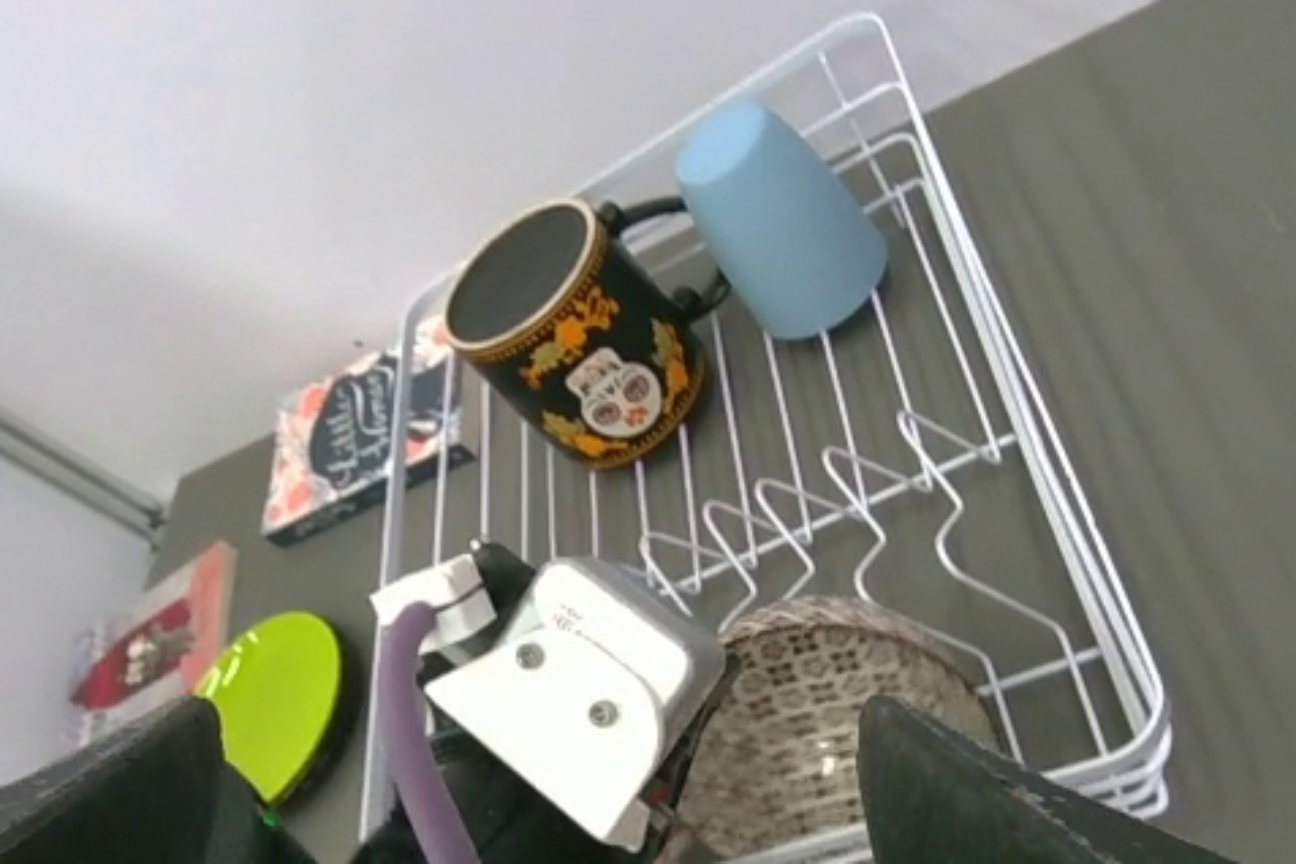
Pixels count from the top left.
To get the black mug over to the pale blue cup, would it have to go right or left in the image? Right
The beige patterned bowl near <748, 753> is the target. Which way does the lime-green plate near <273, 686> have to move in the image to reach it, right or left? Right
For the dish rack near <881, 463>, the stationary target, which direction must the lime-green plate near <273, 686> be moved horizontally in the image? Right
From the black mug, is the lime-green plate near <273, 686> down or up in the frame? Down
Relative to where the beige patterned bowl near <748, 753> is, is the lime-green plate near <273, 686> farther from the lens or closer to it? Farther
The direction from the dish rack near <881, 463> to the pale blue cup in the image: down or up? Up
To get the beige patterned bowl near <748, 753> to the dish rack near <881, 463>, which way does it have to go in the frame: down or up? Up
